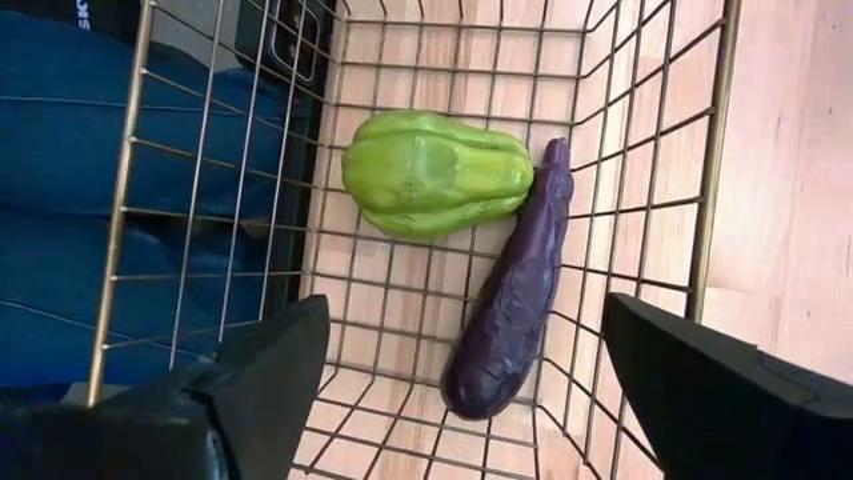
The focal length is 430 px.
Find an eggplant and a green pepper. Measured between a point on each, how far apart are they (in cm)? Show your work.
Eggplant: pixel (513, 306), depth: about 22.7 cm
Green pepper: pixel (433, 175), depth: about 22.0 cm
Gap in the image plane: about 8.0 cm
Depth gap = 22.7 - 22.0 = 0.7 cm
Total distance = sqrt(gap in the image plane^2 + depth gap^2) = sqrt(8.0^2 + 0.7^2) = 8.0 cm
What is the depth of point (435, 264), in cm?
27.6
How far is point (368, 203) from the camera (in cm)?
22.9
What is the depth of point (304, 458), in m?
0.289
